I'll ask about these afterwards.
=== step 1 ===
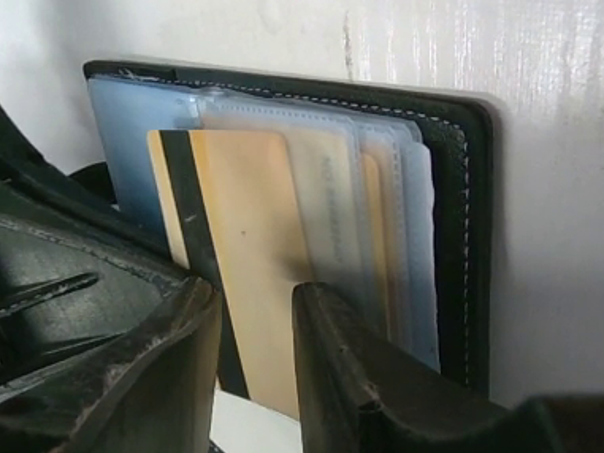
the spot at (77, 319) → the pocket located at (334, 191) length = 0.102 m
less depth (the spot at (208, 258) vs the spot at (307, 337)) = The spot at (307, 337)
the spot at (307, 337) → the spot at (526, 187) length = 0.049 m
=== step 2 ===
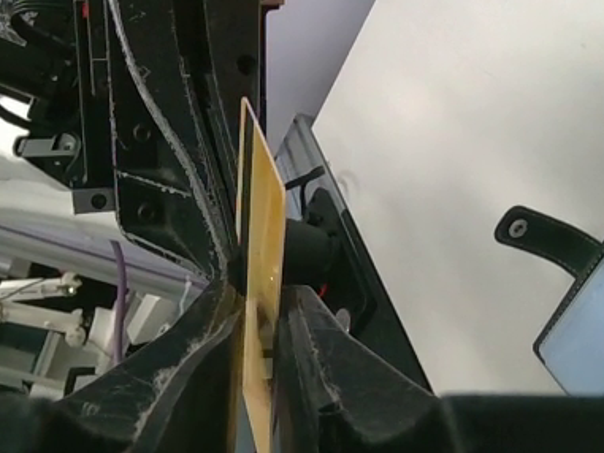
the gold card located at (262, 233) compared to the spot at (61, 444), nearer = The spot at (61, 444)
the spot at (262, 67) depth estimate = 0.224 m
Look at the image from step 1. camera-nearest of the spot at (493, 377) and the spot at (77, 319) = The spot at (493, 377)
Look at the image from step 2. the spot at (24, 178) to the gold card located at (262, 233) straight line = 0.366 m
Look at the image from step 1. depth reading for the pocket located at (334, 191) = 0.135 m
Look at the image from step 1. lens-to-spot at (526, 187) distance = 0.107 m
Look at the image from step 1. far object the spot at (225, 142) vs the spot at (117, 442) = The spot at (225, 142)
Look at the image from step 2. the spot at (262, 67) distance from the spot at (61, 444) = 0.203 m
